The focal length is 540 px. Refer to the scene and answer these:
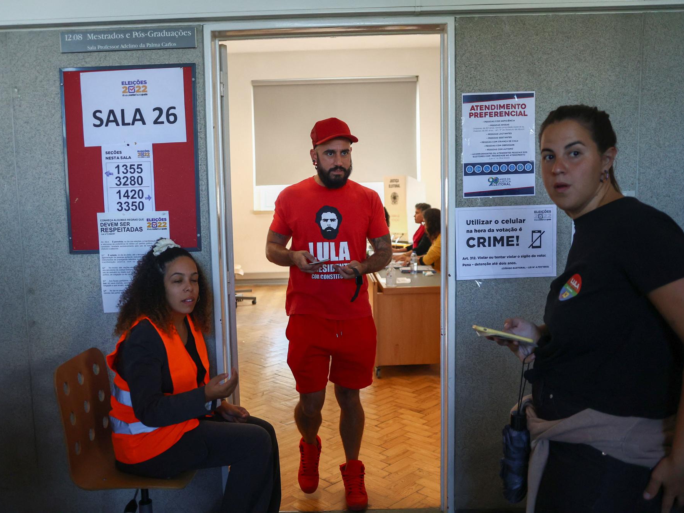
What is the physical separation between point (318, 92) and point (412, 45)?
5.25 ft

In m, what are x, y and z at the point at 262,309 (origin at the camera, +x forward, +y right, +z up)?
(7.08, -1.04, -0.70)

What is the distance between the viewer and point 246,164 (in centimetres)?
857

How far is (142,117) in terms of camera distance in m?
2.22

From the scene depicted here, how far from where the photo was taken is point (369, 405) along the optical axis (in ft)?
12.7

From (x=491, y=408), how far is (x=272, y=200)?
265 inches

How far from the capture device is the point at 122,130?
2.23m

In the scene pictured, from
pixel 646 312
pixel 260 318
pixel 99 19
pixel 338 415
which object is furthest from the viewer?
pixel 260 318

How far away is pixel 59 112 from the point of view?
2224mm

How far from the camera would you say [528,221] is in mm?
2298

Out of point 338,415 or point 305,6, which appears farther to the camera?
point 338,415

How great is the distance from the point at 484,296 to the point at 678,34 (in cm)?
131

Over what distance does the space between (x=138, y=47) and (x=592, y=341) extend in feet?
6.51

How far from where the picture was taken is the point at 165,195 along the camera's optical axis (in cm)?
225

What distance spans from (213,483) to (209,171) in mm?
1339

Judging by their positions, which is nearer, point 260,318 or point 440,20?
point 440,20

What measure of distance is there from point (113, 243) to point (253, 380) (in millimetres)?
2414

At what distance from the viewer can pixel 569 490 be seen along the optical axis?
1202 millimetres

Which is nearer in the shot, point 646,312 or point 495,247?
point 646,312

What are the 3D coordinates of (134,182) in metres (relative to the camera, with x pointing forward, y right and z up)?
(2.25, -0.87, 0.31)

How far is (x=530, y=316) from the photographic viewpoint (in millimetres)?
2347

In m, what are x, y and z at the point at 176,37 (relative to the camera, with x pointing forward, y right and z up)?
(2.18, -0.67, 0.89)

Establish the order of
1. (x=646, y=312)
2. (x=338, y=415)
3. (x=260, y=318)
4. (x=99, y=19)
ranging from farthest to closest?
1. (x=260, y=318)
2. (x=338, y=415)
3. (x=99, y=19)
4. (x=646, y=312)
